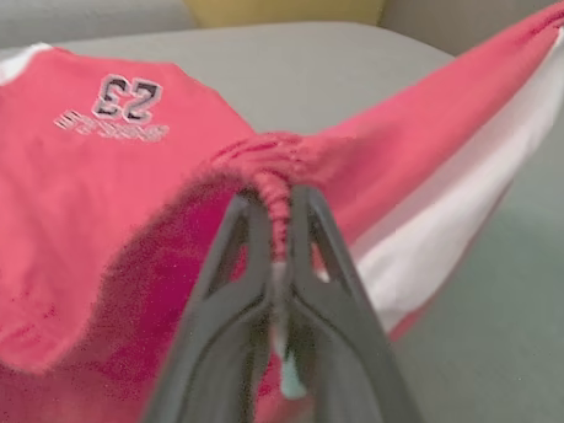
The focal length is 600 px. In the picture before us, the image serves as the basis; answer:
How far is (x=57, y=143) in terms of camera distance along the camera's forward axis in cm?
31.1

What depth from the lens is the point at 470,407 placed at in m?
0.265

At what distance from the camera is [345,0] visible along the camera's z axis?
2.752 ft

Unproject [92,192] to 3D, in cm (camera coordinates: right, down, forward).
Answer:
(-8.9, -0.9, 28.3)

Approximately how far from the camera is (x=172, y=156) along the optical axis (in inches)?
12.52

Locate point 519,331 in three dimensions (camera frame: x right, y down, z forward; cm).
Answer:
(12.1, 6.1, 31.0)

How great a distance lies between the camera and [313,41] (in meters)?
0.584

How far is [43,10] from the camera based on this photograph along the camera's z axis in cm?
60.4

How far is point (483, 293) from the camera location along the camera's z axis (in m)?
0.322

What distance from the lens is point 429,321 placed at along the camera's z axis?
0.293m

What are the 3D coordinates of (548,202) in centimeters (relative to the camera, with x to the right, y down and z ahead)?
(18.7, -0.7, 42.1)

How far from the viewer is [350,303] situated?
82mm
